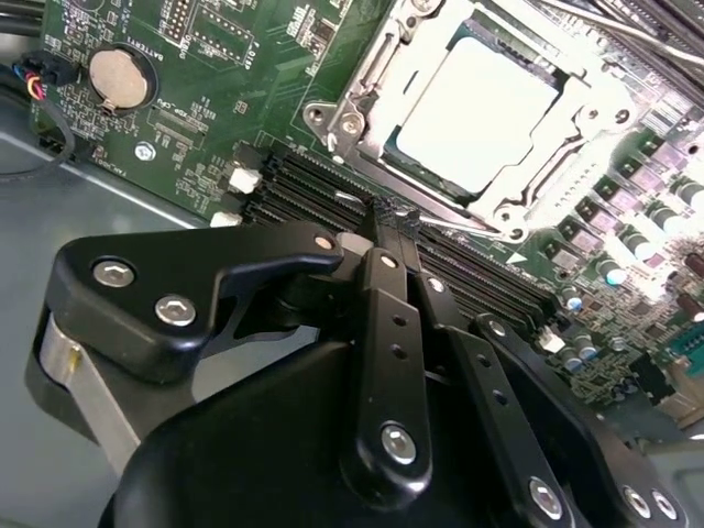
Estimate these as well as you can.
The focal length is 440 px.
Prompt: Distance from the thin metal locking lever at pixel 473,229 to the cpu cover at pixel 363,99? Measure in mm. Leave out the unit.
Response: 69

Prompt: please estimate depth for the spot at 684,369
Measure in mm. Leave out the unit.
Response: 206

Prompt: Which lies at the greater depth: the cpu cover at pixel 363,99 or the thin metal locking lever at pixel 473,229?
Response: thin metal locking lever

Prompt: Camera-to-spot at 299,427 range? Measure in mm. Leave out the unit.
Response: 67

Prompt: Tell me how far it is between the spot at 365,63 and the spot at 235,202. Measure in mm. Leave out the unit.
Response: 67

